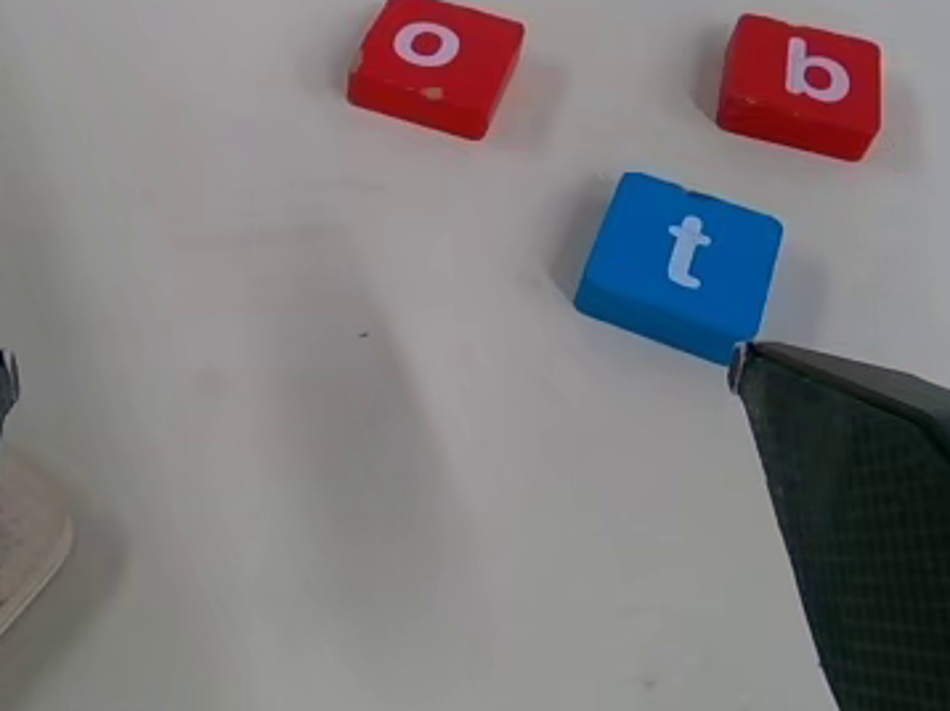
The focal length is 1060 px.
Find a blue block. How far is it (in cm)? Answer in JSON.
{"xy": [680, 258], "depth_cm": 18.8}
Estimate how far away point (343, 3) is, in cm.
24.4
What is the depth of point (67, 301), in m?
0.194
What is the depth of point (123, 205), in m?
0.208
